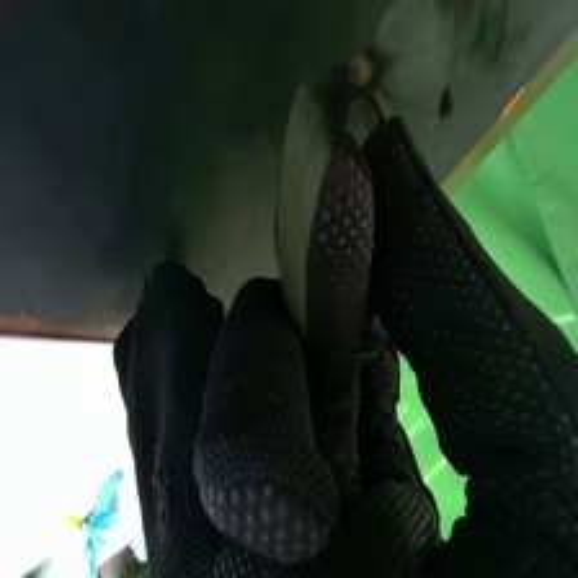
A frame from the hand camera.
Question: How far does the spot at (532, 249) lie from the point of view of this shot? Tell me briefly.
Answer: Approximately 1021mm.

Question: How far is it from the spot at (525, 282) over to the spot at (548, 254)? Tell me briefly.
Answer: Looks like 98mm.

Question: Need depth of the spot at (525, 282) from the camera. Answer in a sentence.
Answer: The spot at (525, 282) sits about 1016mm away.

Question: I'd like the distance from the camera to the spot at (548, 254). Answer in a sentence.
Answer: It's about 1014mm away.

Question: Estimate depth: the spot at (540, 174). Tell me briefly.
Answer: Around 1034mm.

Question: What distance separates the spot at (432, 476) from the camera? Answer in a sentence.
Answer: That's 1078mm.

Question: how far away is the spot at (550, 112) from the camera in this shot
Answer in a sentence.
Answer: That's 1035mm.

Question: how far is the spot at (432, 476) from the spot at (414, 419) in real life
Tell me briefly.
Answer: Around 129mm, point to point.

